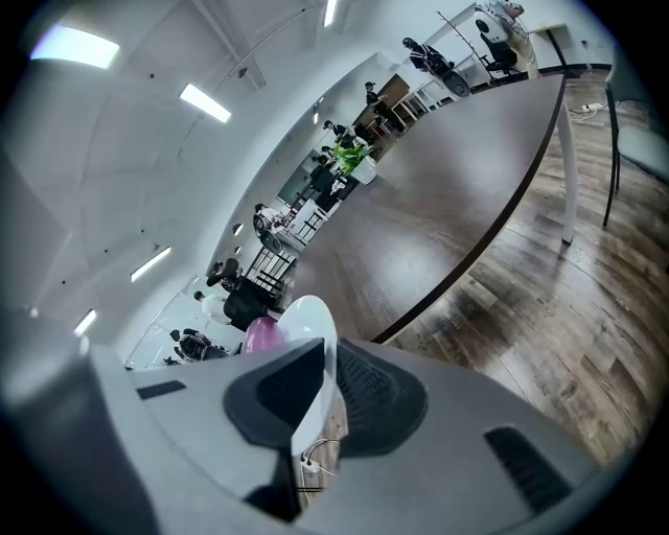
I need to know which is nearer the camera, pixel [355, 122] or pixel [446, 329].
Pixel [446, 329]

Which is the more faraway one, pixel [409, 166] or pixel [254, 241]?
Pixel [254, 241]

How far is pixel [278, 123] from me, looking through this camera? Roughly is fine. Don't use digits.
Two hundred ninety-two centimetres

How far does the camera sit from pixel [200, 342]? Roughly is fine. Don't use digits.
One hundred ninety-nine centimetres

